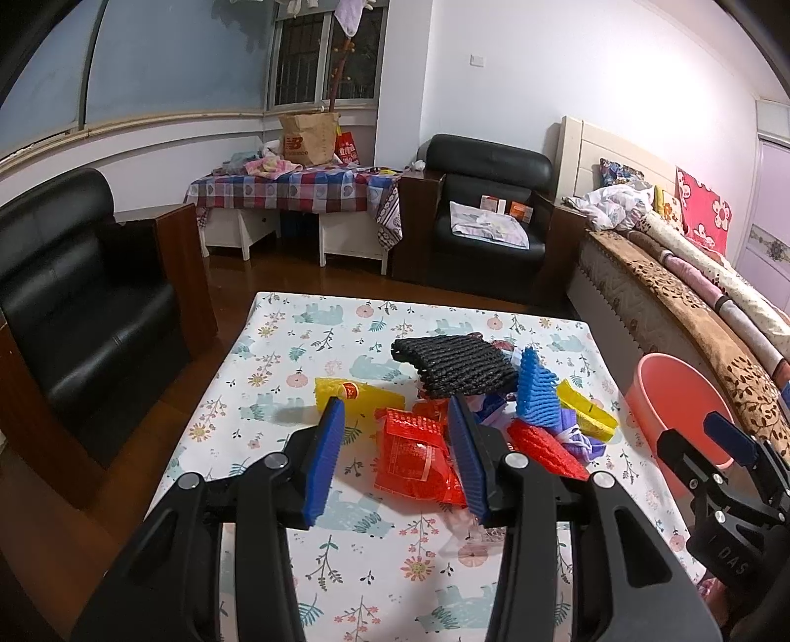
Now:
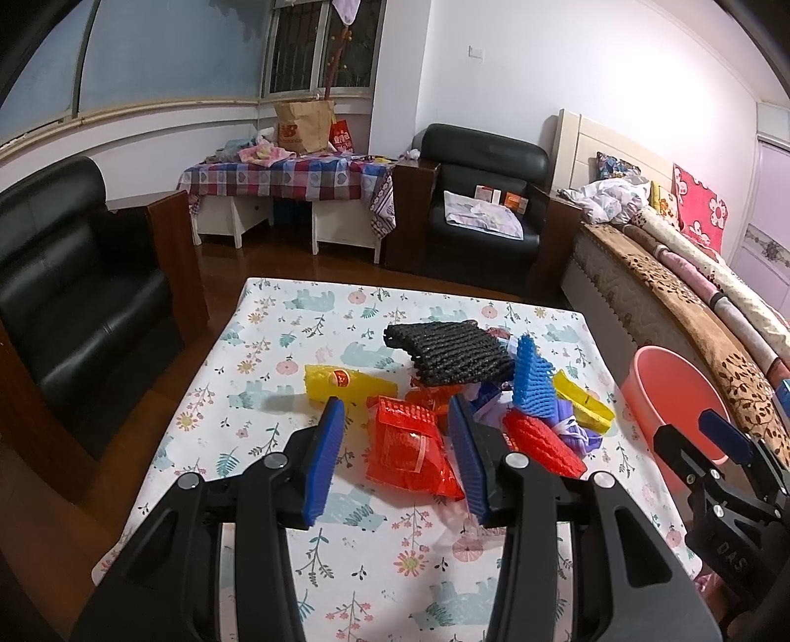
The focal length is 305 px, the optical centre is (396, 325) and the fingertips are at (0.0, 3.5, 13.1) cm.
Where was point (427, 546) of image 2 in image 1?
[433, 552]
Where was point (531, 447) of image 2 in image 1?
[534, 455]
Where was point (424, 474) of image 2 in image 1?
[430, 483]
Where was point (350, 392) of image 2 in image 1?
[359, 404]
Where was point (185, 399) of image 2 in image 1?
[197, 411]
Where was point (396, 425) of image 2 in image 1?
[403, 436]
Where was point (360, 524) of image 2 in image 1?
[368, 531]
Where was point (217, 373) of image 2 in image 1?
[228, 385]
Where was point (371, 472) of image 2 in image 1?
[379, 481]
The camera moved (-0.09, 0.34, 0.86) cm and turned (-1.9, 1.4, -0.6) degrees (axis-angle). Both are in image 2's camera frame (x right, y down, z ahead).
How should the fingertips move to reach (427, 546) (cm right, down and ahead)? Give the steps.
Match in image 1: (433, 552)
Lens distortion: too large to triangulate
Estimated depth ≈ 17.2 cm
Right of the camera ≈ 2.2 cm
Down from the camera ≈ 15.6 cm
Offset = (right, down, depth) - fingertips = (2.2, 15.6, 17.2) - (0.0, 3.5, 13.1) = (2.2, 12.1, 4.1) cm
Between the fingers? no
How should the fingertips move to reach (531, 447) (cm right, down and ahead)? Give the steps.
Match in image 1: (534, 455)
Lens distortion: too large to triangulate
Estimated depth ≈ 20.8 cm
Right of the camera ≈ 10.6 cm
Down from the camera ≈ 9.6 cm
Offset = (right, down, depth) - fingertips = (10.6, 9.6, 20.8) - (0.0, 3.5, 13.1) = (10.6, 6.1, 7.7) cm
Between the fingers? no
